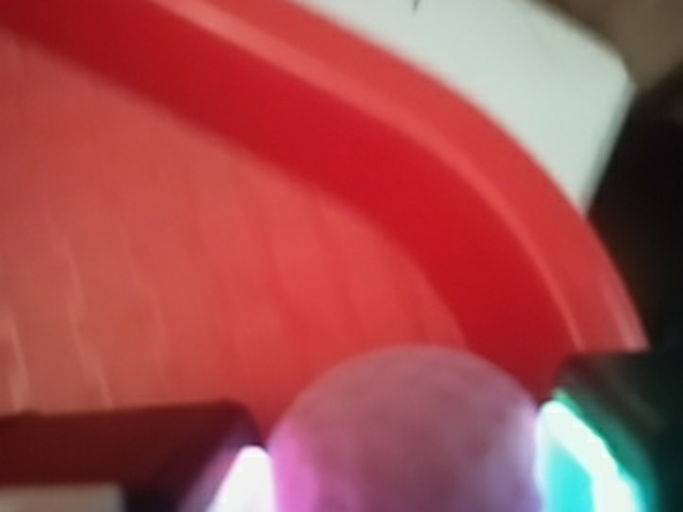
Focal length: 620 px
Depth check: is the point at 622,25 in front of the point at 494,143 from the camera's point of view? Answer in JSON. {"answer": false}
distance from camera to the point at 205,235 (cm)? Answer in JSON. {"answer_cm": 8.8}
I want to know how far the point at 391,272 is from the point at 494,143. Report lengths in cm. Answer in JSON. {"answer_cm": 2.4}
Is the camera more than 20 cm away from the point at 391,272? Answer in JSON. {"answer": false}
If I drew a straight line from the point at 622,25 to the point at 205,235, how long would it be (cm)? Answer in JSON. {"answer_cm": 8.1}
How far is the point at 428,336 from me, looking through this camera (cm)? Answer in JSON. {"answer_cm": 9.1}
